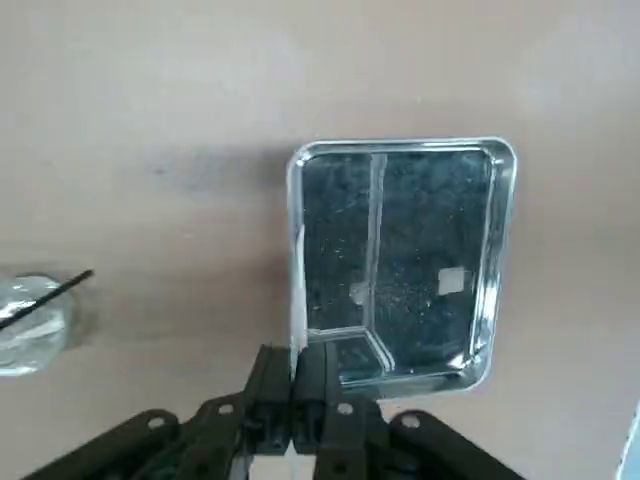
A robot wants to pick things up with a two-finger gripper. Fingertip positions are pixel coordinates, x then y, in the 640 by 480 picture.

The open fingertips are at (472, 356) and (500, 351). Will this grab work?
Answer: No

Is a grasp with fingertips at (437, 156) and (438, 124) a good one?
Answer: Yes

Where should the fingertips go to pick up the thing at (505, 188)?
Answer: [[477, 267], [507, 263]]

